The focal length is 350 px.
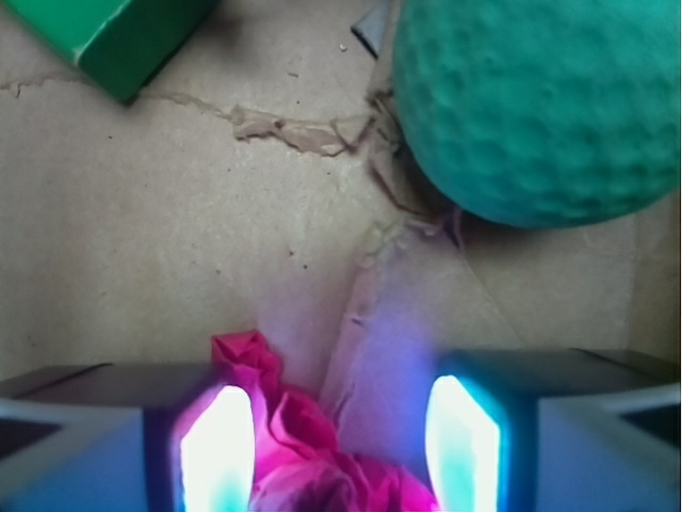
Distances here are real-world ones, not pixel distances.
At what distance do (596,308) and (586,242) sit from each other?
1.4cm

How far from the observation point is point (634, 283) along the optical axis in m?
0.068

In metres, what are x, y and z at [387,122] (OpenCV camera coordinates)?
(0.012, -0.027, 0.067)

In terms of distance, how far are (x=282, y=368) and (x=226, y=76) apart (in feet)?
0.188

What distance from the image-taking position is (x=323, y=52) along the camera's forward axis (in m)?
0.068

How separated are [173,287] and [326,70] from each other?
51 mm

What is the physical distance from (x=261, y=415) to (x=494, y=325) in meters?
0.047

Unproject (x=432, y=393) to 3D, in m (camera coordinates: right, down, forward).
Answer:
(0.021, 0.025, 0.066)

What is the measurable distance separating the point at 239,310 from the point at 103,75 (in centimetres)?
4.7

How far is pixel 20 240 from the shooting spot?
0.063 m

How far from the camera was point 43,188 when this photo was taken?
0.209 ft

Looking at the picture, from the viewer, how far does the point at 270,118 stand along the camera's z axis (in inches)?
2.57

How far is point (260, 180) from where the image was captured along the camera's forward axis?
0.067 metres

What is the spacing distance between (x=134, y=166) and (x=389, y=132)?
0.161 ft

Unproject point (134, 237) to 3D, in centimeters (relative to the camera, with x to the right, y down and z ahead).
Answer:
(-3.6, -0.4, 6.5)

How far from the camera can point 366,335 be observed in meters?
0.067

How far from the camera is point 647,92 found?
2.8cm

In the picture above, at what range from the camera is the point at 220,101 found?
6.6 centimetres
